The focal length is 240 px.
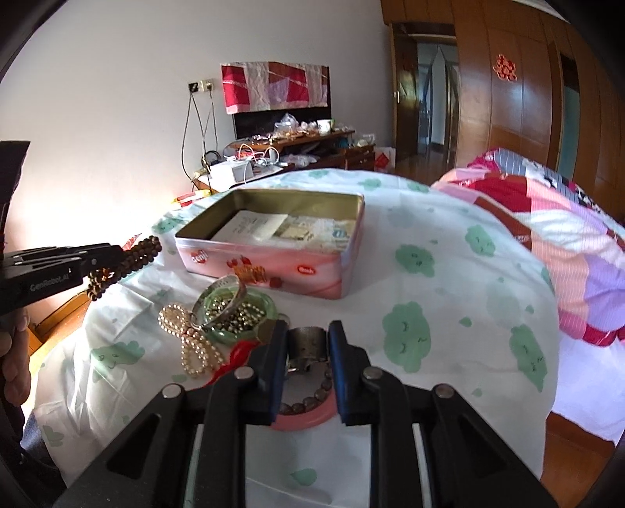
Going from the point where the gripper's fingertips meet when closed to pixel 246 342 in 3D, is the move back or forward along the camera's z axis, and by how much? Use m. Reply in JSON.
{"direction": "forward", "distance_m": 0.035}

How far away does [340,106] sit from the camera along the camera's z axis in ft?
6.319

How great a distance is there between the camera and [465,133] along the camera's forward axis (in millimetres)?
2079

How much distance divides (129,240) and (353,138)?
1.828m

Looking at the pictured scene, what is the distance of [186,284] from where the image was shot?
9.70 inches

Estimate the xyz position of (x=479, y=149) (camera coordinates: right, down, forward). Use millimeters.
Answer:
(2076, -1390, 2031)

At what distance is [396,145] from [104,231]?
3354 mm

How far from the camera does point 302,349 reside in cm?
10.4

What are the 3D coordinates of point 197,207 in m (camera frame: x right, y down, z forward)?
(-0.200, -0.109, 0.405)

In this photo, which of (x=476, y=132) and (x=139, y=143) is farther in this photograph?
(x=476, y=132)

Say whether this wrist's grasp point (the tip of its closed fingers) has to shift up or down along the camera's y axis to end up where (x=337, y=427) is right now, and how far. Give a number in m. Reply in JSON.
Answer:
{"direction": "down", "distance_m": 0.063}

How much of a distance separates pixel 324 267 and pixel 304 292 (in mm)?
36

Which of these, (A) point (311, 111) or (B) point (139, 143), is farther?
(A) point (311, 111)

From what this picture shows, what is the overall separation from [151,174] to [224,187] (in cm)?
54.6

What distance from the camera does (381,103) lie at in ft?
7.595

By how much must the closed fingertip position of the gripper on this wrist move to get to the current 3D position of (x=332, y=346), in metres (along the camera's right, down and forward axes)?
(0.010, -0.004, -0.036)

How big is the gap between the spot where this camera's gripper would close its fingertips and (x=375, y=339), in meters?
0.076

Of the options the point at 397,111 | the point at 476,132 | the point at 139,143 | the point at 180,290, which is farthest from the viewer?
the point at 397,111

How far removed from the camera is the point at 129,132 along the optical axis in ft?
3.149

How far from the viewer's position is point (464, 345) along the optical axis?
15.8 centimetres

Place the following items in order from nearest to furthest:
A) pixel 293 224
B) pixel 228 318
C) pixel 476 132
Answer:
pixel 228 318, pixel 293 224, pixel 476 132

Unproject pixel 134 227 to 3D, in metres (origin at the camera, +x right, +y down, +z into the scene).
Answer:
(-1.110, -0.250, 1.249)

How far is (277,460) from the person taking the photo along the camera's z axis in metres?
0.106

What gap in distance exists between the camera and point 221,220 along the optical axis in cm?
33.2

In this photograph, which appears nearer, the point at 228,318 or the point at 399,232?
the point at 228,318

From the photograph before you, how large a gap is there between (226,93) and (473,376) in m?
1.627

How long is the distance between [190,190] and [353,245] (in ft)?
5.045
